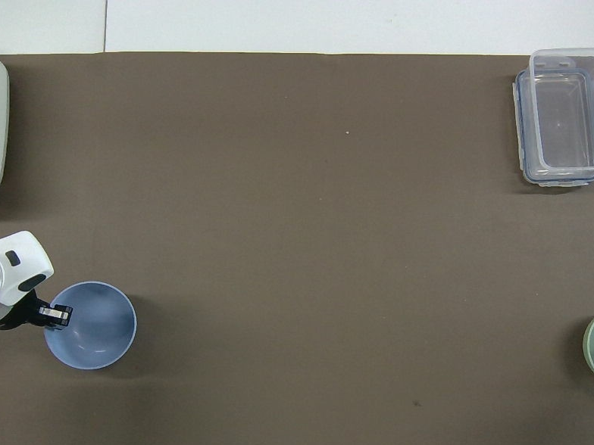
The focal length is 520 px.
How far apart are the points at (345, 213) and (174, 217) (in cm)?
28.8
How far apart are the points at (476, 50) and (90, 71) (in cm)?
66.7
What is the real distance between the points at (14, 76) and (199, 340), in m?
0.561
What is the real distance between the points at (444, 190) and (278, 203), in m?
0.281
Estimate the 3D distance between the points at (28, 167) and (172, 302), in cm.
34.1
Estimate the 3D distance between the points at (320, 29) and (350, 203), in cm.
31.8
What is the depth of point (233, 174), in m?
0.880
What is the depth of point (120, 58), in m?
0.895
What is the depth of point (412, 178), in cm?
87.7
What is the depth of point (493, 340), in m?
0.846
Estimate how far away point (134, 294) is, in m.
0.851
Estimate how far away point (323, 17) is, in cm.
91.3
